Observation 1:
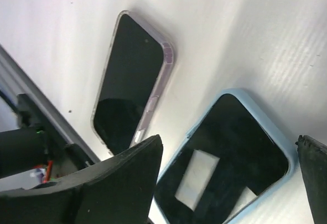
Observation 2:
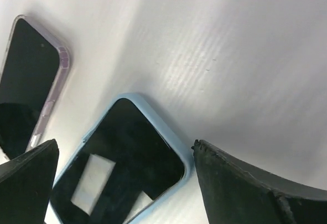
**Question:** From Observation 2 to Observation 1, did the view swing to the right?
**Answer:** No

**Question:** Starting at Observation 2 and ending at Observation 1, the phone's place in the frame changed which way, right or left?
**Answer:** Right

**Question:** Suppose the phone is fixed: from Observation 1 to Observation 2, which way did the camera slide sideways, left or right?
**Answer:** Right

